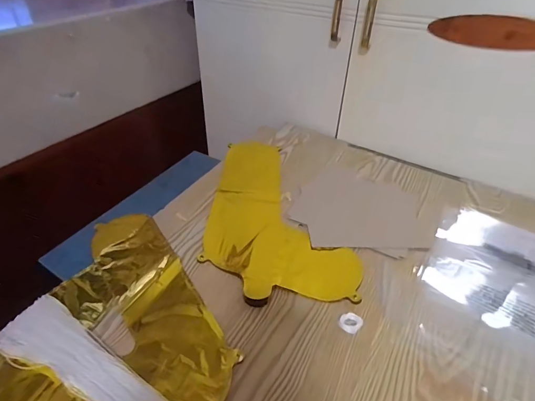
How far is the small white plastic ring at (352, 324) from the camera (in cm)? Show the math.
Endpoints: (340, 316), (360, 328)
True span ≈ 3.0 cm
Span in the image = √((360 - 340)² + (328 - 316)²) = 23 px
Focal length ≈ 330 px
Distance = focal length × true span / span in the image = 330 × 3.0 / 23 = 43.0 cm
